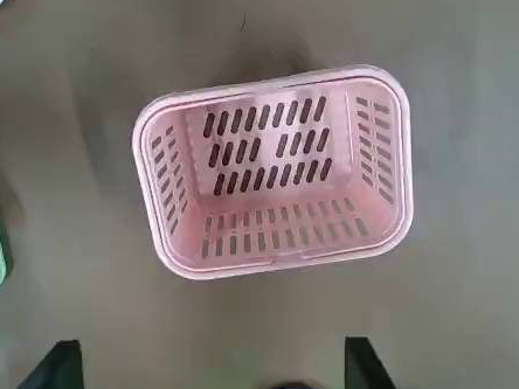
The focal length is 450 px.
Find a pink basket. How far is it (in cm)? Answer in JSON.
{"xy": [285, 172], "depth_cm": 61.2}
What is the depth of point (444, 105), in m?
0.585
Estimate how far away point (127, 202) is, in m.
0.630
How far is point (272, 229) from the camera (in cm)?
55.0
